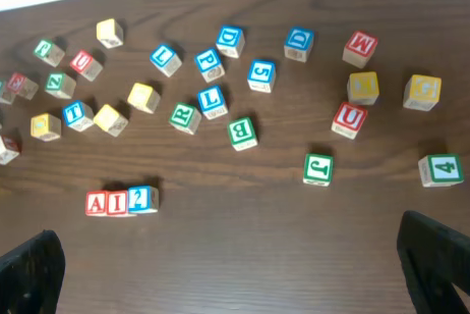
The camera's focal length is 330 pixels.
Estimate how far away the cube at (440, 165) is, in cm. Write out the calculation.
True size ≈ 3.3 cm
Edges: (439, 154), (442, 185)
Size in the image = √((442 - 439)² + (185 - 154)²) = 31 px
Depth = focal length × true size / size in the image = 330 × 3.3 / 31 = 35.1 cm
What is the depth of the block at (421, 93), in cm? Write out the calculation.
True size ≈ 3.9 cm
Edges: (419, 109), (424, 76)
Size in the image = √((424 - 419)² + (109 - 76)²) = 33 px
Depth = focal length × true size / size in the image = 330 × 3.9 / 33 = 39.0 cm
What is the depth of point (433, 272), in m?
0.080
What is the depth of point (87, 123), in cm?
49.2
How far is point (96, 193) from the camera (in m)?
0.430
